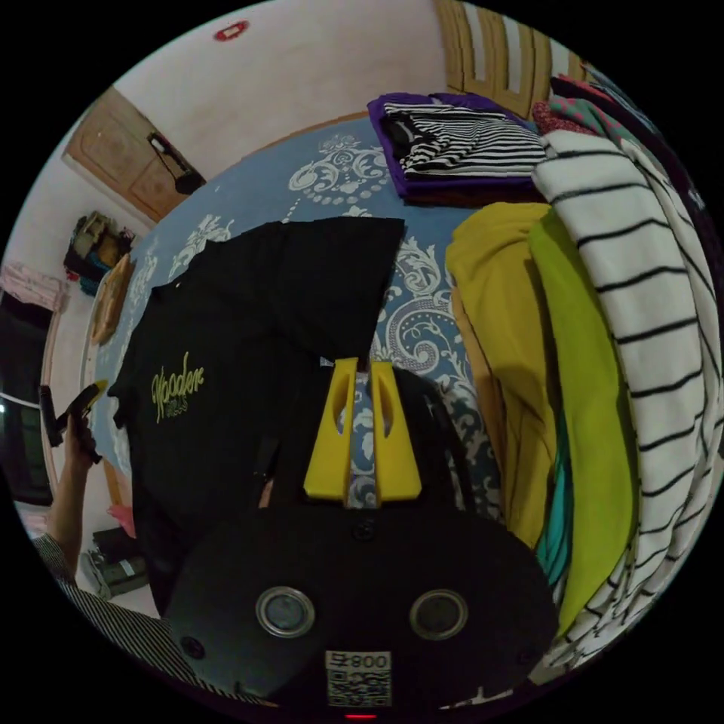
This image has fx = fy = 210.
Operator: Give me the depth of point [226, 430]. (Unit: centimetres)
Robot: I'd say 27.0 cm.
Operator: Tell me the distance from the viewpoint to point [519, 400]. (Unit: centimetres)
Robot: Approximately 14.6 cm.
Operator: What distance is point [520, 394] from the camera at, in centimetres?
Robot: About 13.7 cm.
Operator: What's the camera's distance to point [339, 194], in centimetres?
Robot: Roughly 30.9 cm.
